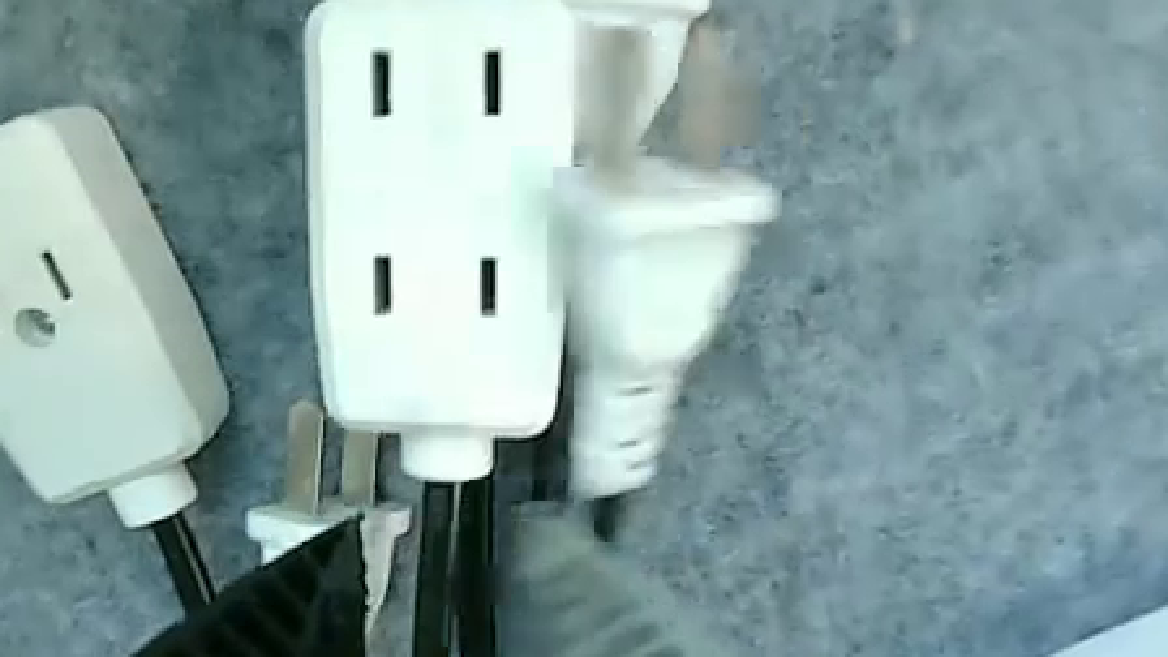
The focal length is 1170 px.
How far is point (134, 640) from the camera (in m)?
0.197
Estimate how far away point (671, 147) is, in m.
0.165
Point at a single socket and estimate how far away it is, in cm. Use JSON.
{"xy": [50, 306], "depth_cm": 15.3}
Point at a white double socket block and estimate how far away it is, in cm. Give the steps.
Position in the image: (408, 215)
Endpoints: (308, 237), (554, 237)
Size in the image = 554 - 308 = 246 px
Actual size ~ 2.8 cm
Distance = focal length * actual size / size in the image = 1170 * 2.8 / 246 = 13.3 cm
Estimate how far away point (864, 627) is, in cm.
17.6
